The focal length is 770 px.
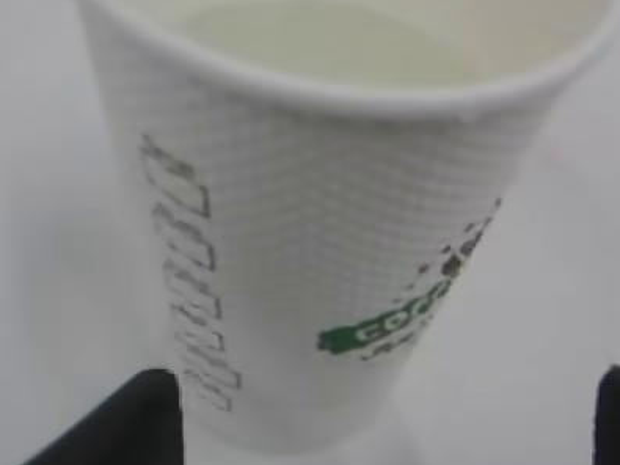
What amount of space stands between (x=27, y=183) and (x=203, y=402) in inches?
3.88

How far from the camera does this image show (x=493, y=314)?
21.6 cm

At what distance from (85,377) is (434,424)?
3.37 inches

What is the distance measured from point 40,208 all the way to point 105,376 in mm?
62

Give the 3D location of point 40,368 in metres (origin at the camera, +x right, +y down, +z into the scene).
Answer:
(-0.065, 0.033, 0.194)

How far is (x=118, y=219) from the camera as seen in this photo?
230mm

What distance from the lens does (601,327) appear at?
21.6 cm

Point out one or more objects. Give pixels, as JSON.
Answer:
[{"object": "cup", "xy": [330, 186]}]

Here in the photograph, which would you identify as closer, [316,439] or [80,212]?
[316,439]

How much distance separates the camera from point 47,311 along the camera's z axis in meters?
0.21

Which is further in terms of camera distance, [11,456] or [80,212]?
[80,212]

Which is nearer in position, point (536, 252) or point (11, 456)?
point (11, 456)

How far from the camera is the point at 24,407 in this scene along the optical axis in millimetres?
187

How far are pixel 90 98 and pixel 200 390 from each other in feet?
0.43

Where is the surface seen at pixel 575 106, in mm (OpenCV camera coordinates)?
(101, -48, 288)

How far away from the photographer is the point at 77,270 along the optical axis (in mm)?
216

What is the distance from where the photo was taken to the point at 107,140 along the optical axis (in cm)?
25.1

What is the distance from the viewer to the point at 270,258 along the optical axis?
0.12 metres
